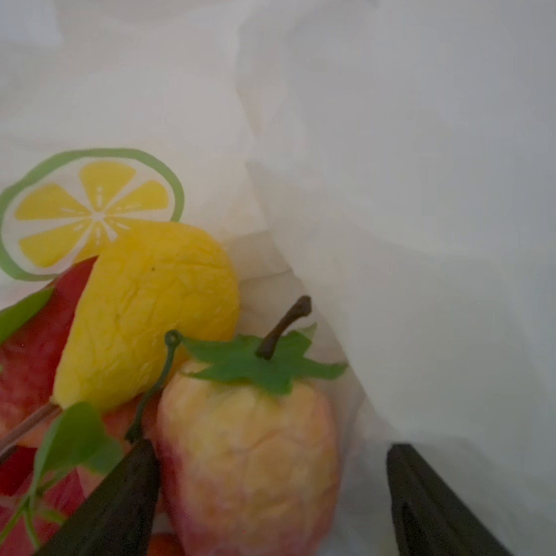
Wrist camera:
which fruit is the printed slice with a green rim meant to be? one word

lemon

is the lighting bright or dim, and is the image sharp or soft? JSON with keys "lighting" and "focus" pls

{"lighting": "dim", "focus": "soft"}

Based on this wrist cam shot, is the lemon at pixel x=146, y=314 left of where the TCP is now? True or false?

true

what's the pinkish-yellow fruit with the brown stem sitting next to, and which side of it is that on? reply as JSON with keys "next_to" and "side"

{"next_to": "yellow fruit", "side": "left"}

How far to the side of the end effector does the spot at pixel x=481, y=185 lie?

7.4 centimetres to the right

